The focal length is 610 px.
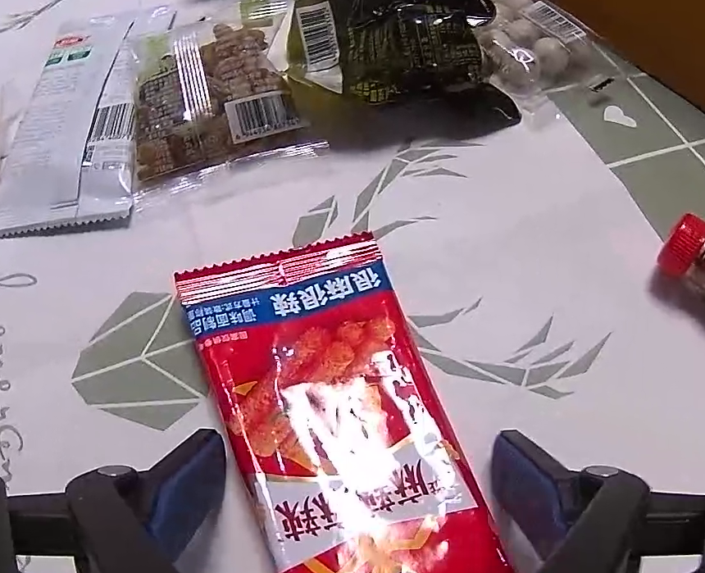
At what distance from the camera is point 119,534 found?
0.078 meters

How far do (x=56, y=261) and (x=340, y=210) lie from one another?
0.101m

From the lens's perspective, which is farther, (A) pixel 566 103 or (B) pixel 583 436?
(A) pixel 566 103

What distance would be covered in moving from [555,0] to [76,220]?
24.1 centimetres

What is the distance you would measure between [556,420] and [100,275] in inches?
5.92

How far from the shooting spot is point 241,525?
148mm

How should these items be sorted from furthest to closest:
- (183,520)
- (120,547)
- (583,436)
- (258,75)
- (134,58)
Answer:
(134,58) > (258,75) > (583,436) > (183,520) > (120,547)

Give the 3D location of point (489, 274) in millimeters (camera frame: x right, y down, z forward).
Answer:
(44, -4, 192)

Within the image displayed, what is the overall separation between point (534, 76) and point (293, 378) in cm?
16.4

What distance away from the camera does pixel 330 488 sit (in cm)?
14.2

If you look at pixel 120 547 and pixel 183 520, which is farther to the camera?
pixel 183 520

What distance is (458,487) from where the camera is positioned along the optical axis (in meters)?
0.143

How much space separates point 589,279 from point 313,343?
9.3 cm

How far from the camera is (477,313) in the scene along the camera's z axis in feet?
0.602

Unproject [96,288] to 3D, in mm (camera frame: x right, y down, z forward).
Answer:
(-84, 0, 189)

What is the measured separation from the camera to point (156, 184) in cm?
21.1

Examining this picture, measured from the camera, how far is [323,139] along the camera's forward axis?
0.218m

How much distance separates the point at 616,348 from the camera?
17.7 centimetres

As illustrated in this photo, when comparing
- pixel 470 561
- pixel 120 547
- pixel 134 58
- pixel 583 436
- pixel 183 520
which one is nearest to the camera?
pixel 120 547

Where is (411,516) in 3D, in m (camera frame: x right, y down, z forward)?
(0.014, 0.055, 0.138)

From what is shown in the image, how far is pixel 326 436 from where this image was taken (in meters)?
0.149

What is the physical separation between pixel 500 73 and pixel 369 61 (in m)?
0.055

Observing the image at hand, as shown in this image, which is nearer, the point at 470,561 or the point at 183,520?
the point at 183,520
